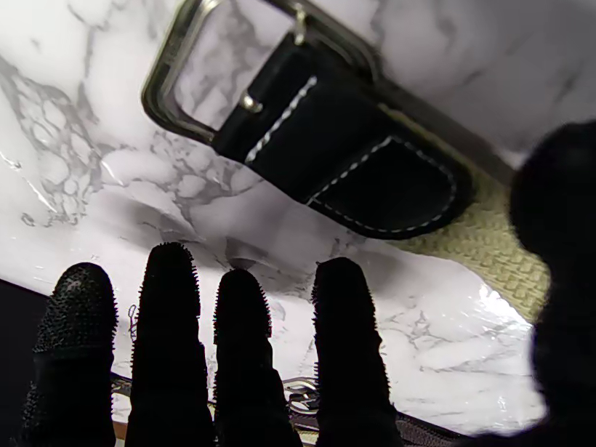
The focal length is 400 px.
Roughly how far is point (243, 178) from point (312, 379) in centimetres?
19.4

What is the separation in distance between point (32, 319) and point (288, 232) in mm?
140

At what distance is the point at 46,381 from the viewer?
9.0 cm

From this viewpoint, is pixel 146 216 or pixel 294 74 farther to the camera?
pixel 146 216

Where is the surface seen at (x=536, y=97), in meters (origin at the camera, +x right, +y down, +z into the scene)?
(0.051, -0.028, 0.093)

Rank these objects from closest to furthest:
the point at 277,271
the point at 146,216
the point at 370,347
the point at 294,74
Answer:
the point at 294,74, the point at 370,347, the point at 146,216, the point at 277,271

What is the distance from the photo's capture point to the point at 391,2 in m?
0.08

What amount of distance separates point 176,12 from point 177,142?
0.04m

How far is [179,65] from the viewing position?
0.09 meters

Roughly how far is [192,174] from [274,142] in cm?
3.9

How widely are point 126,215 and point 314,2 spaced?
0.09 metres

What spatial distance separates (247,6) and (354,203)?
4.7 centimetres

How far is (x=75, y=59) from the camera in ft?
0.28

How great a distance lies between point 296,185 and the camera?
9.2cm

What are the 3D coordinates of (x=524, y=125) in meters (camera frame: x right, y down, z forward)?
(0.050, -0.022, 0.095)

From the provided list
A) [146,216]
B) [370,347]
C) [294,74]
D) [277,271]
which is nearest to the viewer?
[294,74]

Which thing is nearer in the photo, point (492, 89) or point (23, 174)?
point (492, 89)

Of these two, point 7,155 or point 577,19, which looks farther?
point 7,155

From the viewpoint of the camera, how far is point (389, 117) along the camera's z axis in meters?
0.08

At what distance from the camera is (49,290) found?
7.16 inches

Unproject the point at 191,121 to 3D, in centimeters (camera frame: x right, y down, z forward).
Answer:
(-2.7, -2.6, 10.0)

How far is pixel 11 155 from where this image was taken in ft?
0.36

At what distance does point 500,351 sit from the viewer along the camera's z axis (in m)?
0.21
